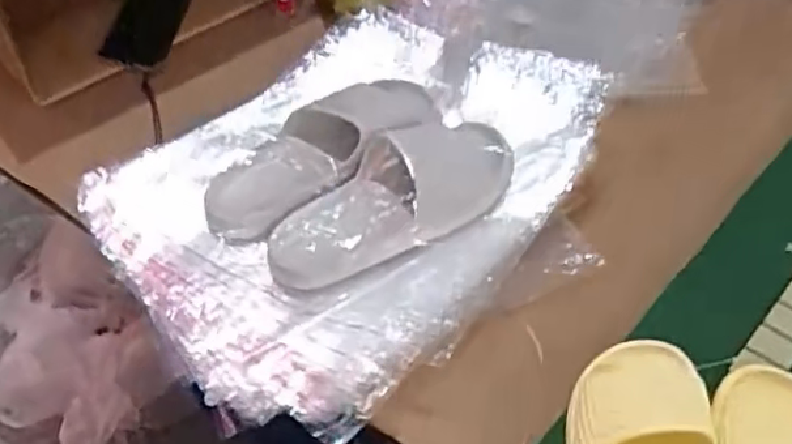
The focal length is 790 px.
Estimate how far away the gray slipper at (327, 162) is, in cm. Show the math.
Edge pixels: (210, 230), (418, 85)
Real size across the view ~ 24.9 cm
Size in pixels = sqrt((418 - 210)**2 + (230 - 85)**2) = 254 px
Depth = focal length * real size / size in pixels = 790 * 24.9 / 254 = 77.4 cm
